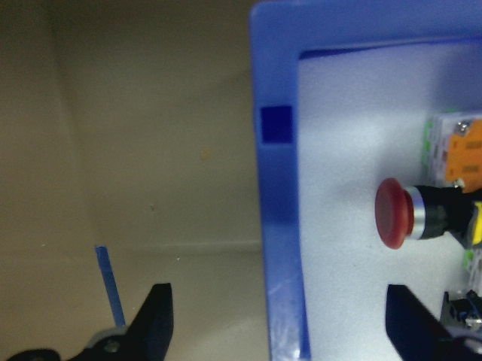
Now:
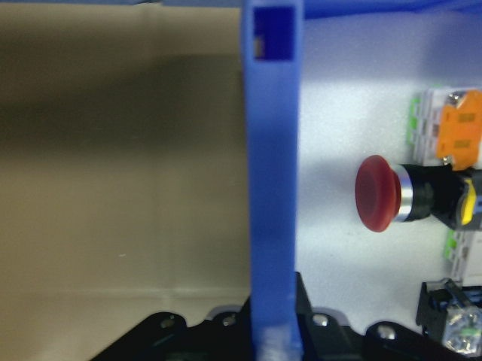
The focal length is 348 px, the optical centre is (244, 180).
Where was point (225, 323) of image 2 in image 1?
on the gripper
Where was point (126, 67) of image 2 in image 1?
out of view
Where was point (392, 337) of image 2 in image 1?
on the gripper
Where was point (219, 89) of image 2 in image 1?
out of view
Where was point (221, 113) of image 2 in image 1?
out of view
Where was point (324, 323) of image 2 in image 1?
on the gripper
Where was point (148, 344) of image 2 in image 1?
on the gripper
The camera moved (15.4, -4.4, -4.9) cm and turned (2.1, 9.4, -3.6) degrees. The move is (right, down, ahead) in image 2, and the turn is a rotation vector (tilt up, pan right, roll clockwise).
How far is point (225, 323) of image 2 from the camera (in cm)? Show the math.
Match in image 1: it moves with the camera, so can't triangulate
Depth: about 11.5 cm
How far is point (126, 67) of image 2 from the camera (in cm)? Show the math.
Match in image 1: out of view, so can't triangulate
Depth: about 25.2 cm
